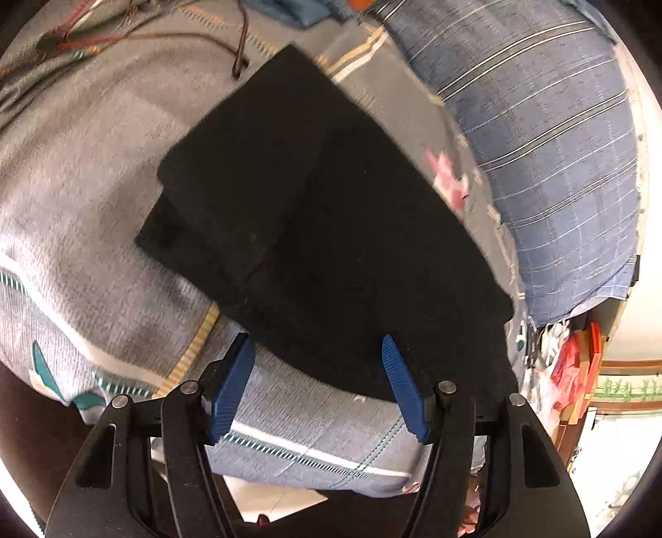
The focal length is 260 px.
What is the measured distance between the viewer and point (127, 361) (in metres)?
0.082

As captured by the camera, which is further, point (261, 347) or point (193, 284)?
point (261, 347)

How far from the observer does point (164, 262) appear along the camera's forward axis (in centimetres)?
9.3

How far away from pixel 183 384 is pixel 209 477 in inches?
1.45

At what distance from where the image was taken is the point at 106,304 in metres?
0.079

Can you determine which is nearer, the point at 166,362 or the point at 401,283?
the point at 166,362

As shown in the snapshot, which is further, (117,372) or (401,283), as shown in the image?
(401,283)

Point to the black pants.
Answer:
[315,215]

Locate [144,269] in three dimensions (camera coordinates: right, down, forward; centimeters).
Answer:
(-7.6, 0.0, 9.1)

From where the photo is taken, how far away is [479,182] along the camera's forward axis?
303mm

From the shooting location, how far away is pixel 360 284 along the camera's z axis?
0.133 metres

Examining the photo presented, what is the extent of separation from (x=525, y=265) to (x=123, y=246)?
72.0 centimetres

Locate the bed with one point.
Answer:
[83, 215]

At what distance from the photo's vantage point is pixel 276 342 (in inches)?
4.73

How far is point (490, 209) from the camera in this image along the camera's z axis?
331 mm

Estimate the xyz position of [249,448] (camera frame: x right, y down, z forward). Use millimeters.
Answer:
(-44, 111, 127)

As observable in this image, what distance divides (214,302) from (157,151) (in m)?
0.078

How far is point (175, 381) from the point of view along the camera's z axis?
96 millimetres
